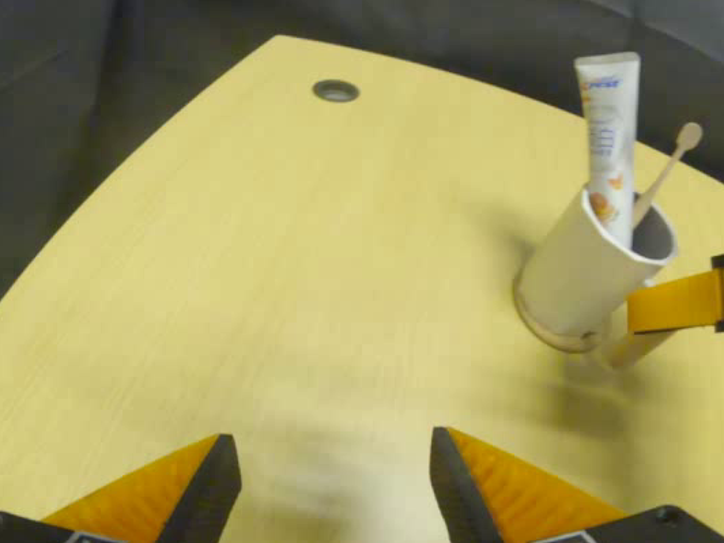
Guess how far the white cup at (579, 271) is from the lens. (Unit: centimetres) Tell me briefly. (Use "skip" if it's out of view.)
The camera is separated from the white cup at (579, 271) by 27.2 cm.
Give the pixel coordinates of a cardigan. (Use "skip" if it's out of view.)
skip
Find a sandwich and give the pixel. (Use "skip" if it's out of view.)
skip
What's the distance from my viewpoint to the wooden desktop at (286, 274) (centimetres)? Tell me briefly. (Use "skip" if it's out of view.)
Relative to the camera, the wooden desktop at (286, 274) sits at a depth of 32.2 cm.
